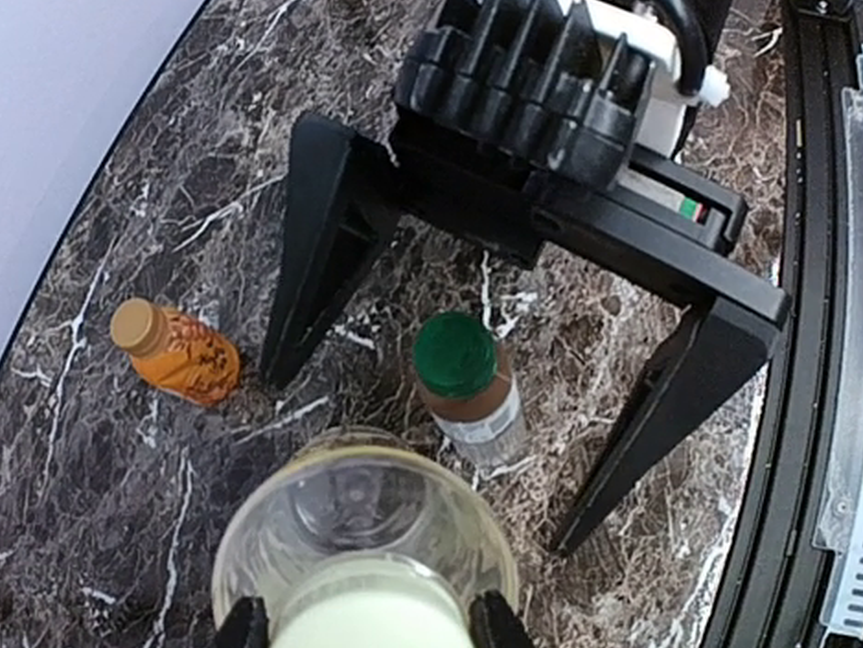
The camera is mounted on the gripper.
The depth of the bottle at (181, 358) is 45.4 cm.
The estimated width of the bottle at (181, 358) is 6.0 cm.
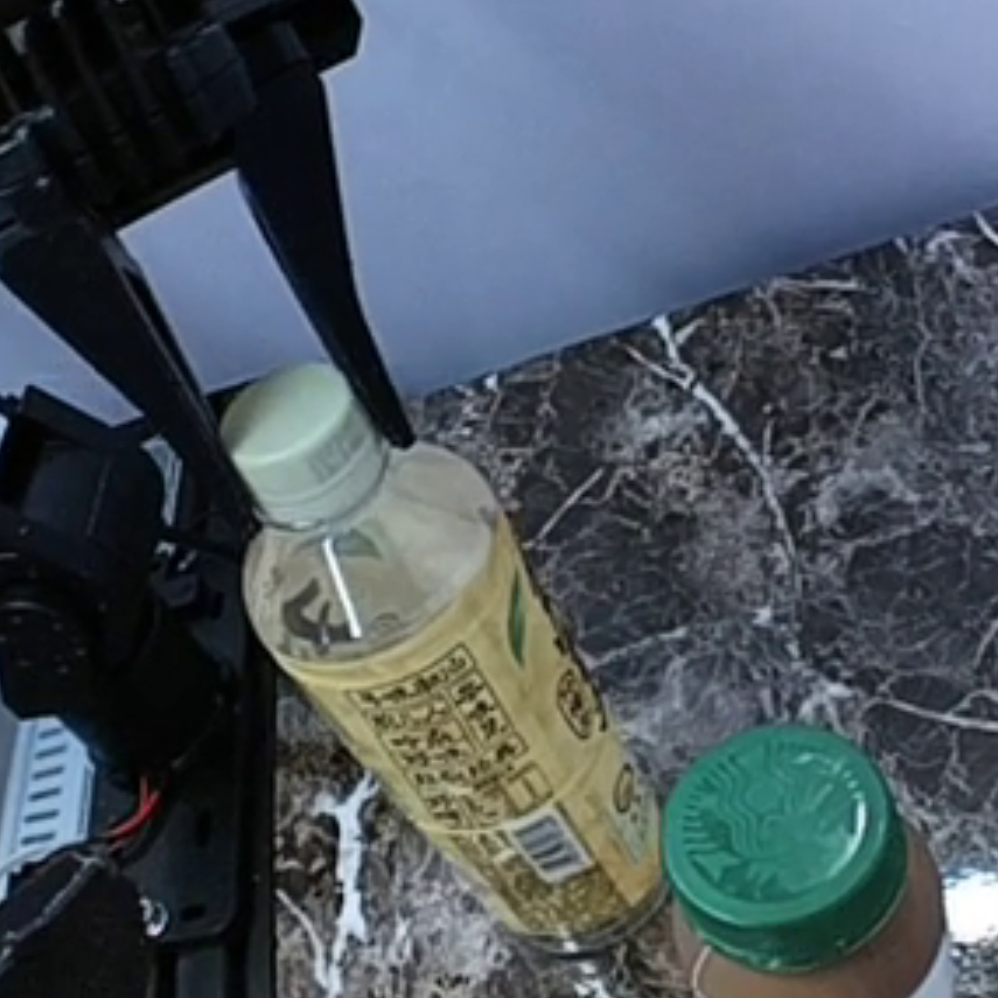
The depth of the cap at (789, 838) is 18.0 cm.
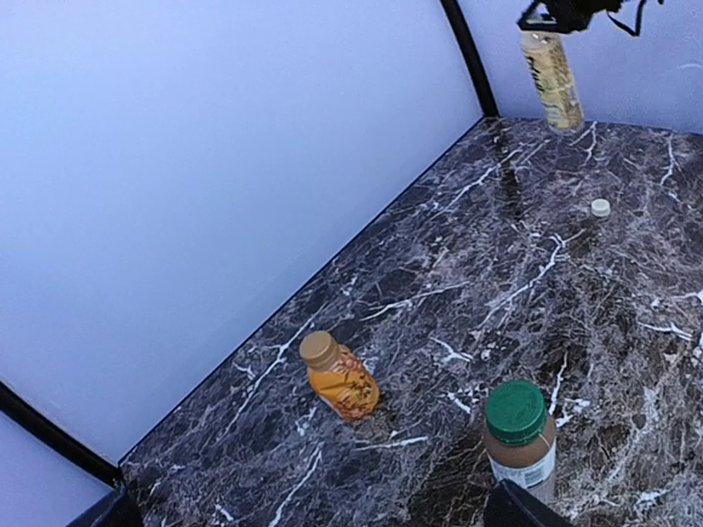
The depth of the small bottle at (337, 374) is 44.5 cm.
